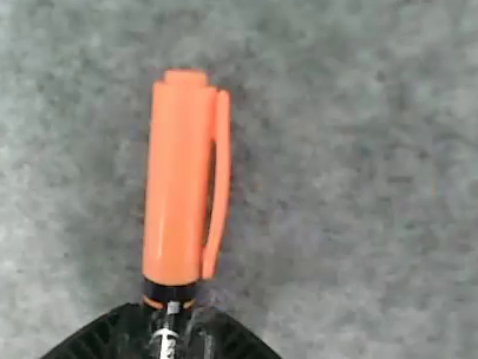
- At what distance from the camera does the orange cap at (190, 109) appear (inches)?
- 3.8 in
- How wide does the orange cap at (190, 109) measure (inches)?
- 0.6 in
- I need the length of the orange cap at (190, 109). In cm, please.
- 4.1 cm
